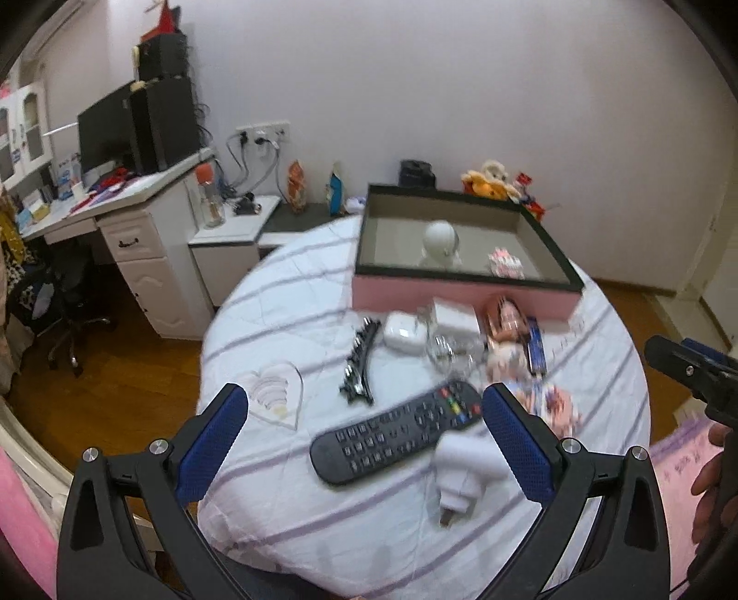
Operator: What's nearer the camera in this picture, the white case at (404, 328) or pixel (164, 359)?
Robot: The white case at (404, 328).
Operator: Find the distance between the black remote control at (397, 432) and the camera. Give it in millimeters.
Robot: Approximately 198 millimeters.
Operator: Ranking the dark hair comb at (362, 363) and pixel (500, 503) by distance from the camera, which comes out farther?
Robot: The dark hair comb at (362, 363).
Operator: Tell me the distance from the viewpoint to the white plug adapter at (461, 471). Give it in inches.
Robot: Approximately 6.1 inches.
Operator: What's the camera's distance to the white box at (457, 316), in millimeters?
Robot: Approximately 278 millimeters.
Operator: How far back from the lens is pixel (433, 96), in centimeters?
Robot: Approximately 90.5 centimeters.
